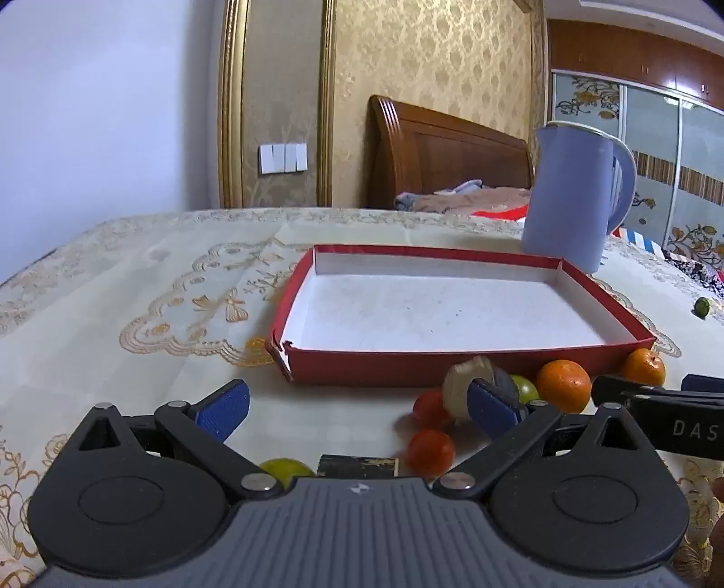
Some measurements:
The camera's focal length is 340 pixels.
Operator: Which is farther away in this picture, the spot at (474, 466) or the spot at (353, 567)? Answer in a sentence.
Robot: Between the spot at (474, 466) and the spot at (353, 567), the greater distance from the camera belongs to the spot at (474, 466).
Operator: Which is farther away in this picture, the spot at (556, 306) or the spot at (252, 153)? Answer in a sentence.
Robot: Between the spot at (556, 306) and the spot at (252, 153), the greater distance from the camera belongs to the spot at (252, 153).
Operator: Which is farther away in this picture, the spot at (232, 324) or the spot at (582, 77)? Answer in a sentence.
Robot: Between the spot at (232, 324) and the spot at (582, 77), the greater distance from the camera belongs to the spot at (582, 77).
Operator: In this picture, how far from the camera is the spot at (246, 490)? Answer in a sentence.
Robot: Along the camera's viewing axis, the spot at (246, 490) is 5.7 cm out.
